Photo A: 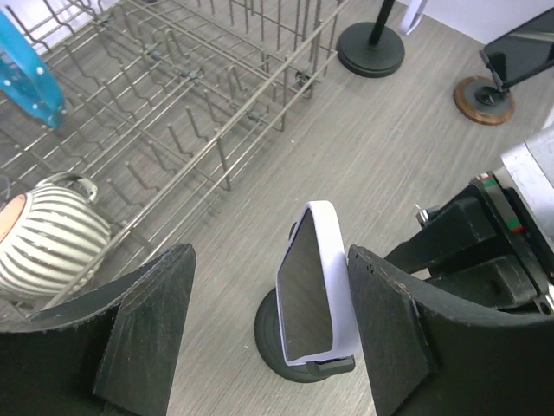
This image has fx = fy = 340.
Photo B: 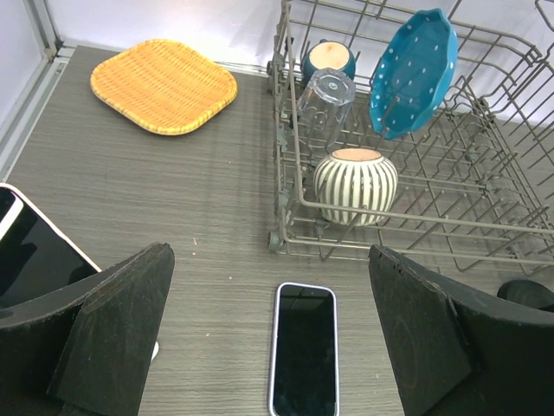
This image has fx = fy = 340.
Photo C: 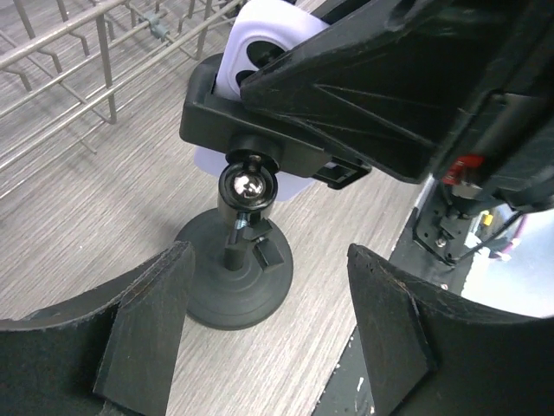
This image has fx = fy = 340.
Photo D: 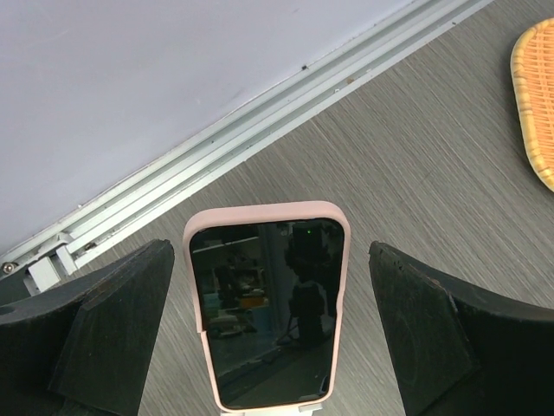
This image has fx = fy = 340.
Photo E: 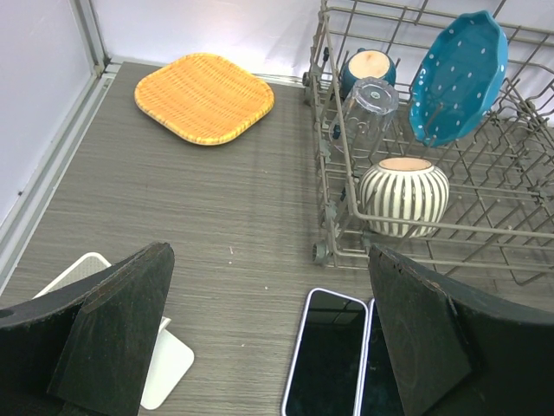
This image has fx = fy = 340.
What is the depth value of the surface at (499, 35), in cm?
42.8 centimetres
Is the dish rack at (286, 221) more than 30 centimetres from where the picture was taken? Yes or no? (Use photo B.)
yes
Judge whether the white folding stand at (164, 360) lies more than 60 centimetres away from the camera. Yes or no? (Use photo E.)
no
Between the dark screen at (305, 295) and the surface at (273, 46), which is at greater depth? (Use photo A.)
the surface at (273, 46)
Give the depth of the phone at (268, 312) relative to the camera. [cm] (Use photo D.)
17.0 centimetres
